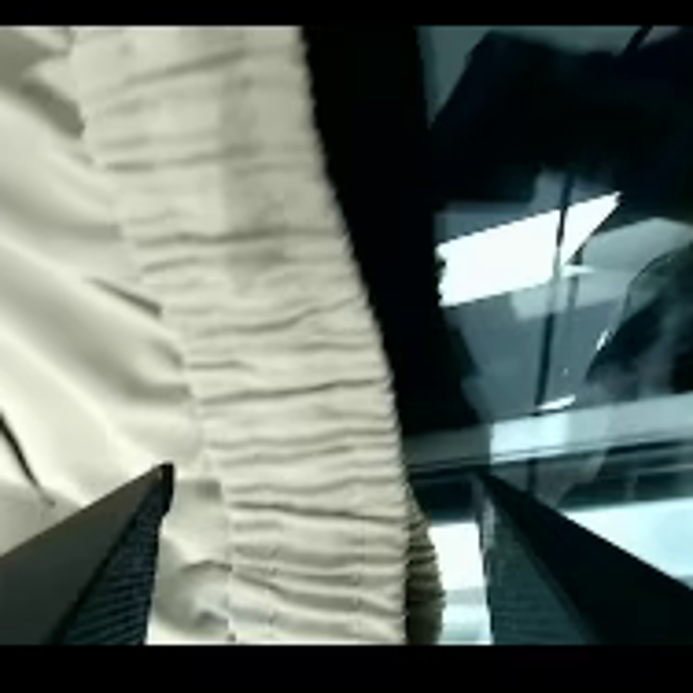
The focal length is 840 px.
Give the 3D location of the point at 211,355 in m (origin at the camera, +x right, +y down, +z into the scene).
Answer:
(-0.031, 0.002, 0.192)

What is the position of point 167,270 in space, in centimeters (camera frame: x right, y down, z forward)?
(-3.9, -1.7, 18.5)

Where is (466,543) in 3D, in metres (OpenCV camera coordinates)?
(0.036, 0.059, 0.252)

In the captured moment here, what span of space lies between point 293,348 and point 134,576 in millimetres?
62

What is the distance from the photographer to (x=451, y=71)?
0.577 ft

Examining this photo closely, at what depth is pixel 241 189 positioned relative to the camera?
0.559 ft

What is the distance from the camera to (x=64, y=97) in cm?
17.7

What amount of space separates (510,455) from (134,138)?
12.6 centimetres

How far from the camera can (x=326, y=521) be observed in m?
0.20

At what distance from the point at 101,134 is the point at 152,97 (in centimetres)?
1.6

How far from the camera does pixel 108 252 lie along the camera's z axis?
18.8 centimetres

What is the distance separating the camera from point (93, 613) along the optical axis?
0.410 feet

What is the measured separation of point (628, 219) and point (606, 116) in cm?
2.3

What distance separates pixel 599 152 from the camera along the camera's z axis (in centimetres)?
17.7

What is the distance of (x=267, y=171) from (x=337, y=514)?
8.2 cm

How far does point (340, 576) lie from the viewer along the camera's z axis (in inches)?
8.04

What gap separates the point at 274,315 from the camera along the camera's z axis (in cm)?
18.1

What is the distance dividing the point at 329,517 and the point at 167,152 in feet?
0.30
